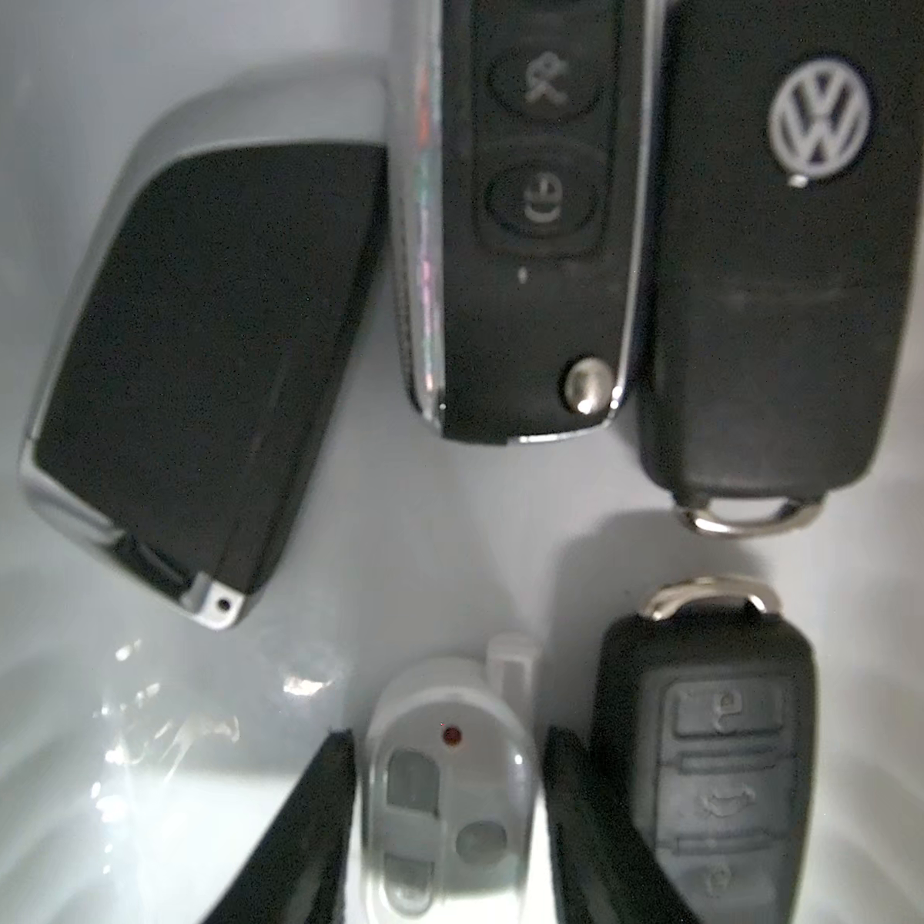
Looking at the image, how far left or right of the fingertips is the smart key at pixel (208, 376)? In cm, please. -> left by 3.6
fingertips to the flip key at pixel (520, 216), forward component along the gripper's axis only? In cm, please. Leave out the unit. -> 1.0
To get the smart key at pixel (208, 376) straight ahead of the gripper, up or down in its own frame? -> up
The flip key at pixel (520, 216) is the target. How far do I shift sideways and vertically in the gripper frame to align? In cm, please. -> right by 0.8; up by 8.5
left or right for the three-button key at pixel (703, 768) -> right
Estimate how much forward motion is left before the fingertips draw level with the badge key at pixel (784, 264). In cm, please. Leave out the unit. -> 0.7
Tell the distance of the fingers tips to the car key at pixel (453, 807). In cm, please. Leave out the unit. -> 1.6
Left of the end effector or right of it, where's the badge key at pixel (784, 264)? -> right
